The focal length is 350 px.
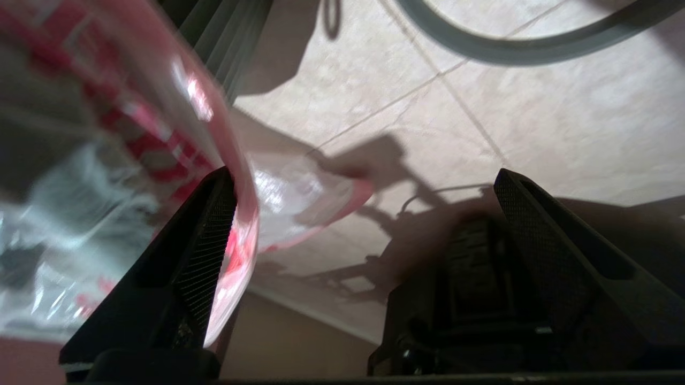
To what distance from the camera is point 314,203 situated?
416 mm

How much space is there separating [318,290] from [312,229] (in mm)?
447

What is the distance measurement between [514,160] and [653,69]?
148mm

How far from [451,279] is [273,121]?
0.31 metres

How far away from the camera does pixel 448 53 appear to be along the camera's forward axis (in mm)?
319

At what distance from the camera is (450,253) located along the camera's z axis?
47.7 cm

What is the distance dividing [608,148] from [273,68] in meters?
0.38

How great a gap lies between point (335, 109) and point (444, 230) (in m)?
0.29

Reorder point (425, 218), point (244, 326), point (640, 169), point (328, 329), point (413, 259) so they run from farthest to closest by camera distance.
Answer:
point (328, 329), point (244, 326), point (413, 259), point (425, 218), point (640, 169)

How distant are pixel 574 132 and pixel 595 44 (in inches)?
4.26

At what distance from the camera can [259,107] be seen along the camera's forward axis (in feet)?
1.33

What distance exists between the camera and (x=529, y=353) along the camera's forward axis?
1.191 ft

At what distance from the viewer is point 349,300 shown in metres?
0.90

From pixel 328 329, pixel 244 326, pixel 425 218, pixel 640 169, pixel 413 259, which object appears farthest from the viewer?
pixel 328 329

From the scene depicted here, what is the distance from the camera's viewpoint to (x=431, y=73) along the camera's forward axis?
1.106 feet

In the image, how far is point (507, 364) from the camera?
368 millimetres

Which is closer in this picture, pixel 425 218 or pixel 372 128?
pixel 372 128

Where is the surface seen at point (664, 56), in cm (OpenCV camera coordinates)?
(27.4, -11.7, 29.3)

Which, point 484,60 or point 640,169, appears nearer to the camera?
point 484,60

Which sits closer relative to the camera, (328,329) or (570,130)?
(570,130)

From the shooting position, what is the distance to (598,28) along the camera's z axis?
0.28 metres

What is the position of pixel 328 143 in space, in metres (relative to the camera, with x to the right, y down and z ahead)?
(-0.020, -0.064, 0.437)

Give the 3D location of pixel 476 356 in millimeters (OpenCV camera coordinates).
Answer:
(150, 185, 391)
